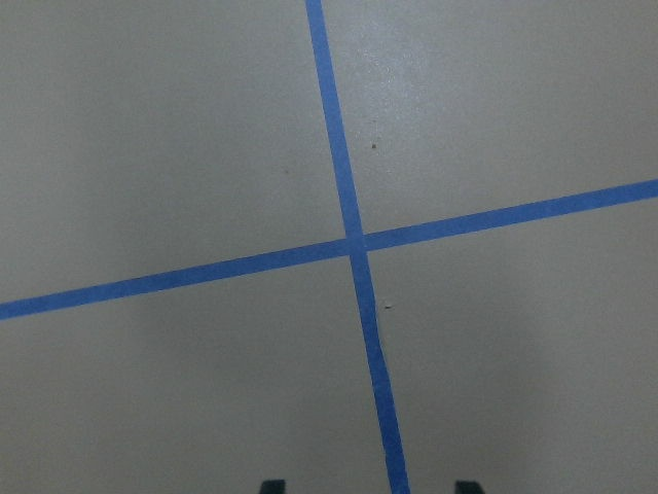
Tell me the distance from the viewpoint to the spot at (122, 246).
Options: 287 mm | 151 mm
287 mm
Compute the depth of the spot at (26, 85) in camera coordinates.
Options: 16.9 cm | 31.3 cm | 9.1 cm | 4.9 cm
31.3 cm
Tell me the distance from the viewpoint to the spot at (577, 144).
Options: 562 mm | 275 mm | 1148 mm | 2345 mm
275 mm
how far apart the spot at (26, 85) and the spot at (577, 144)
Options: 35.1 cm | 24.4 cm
35.1 cm
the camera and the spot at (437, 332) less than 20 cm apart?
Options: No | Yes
No
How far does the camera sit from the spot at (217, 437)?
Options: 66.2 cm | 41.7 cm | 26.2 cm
26.2 cm
